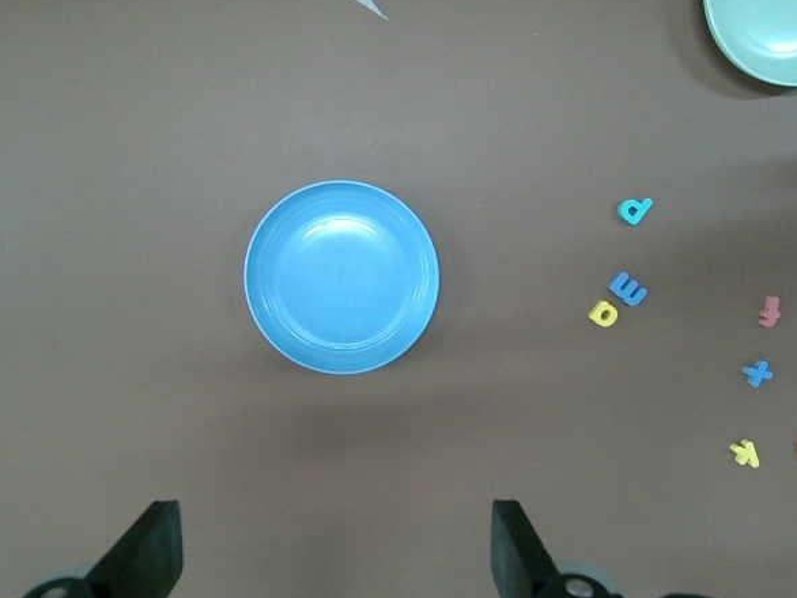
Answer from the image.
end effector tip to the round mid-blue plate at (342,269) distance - 0.402 m
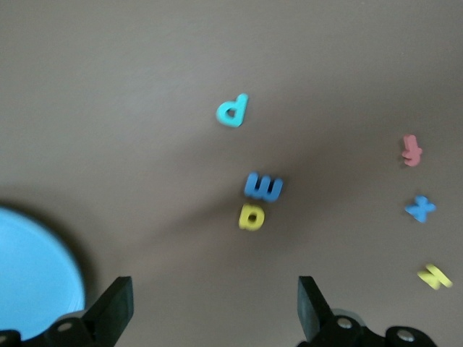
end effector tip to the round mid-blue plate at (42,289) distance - 0.252 m
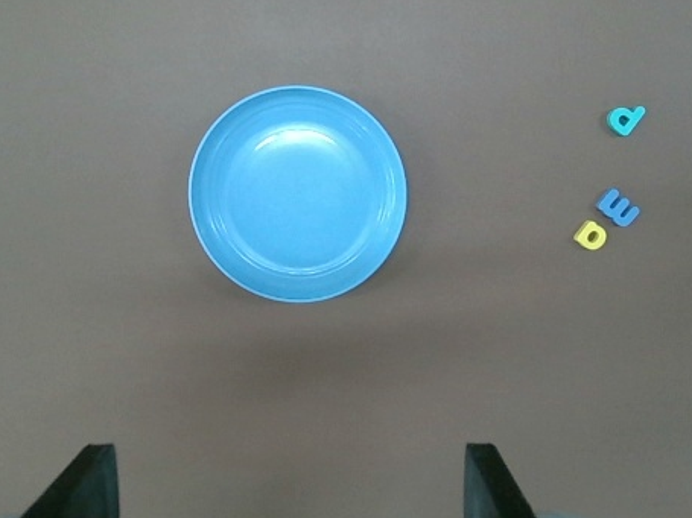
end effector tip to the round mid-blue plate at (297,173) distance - 0.403 m
